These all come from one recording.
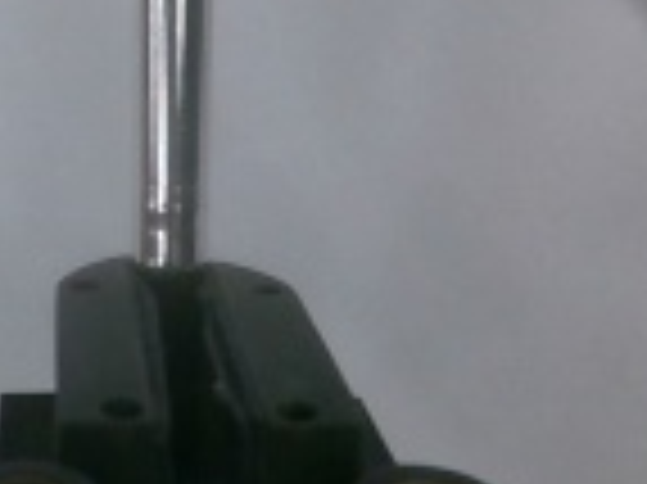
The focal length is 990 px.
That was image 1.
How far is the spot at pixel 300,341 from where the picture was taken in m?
0.089
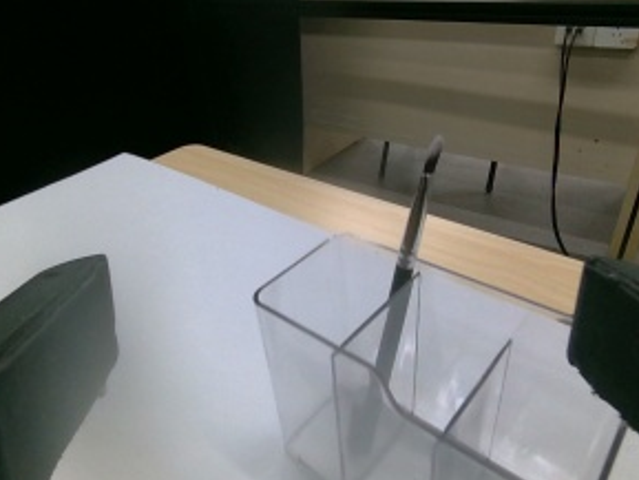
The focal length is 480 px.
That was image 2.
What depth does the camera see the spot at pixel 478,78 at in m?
1.365
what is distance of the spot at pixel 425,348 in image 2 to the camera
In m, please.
0.217
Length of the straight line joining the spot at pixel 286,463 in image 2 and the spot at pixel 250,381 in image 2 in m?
0.058
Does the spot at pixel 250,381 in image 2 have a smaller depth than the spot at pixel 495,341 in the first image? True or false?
false
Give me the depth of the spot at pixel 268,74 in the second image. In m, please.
1.334
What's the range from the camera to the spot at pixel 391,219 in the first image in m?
0.154
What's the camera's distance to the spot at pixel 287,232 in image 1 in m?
0.151
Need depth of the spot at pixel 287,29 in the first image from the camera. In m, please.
0.154
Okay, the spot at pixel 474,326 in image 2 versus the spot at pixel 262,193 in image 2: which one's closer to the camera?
spot at pixel 474,326 in image 2
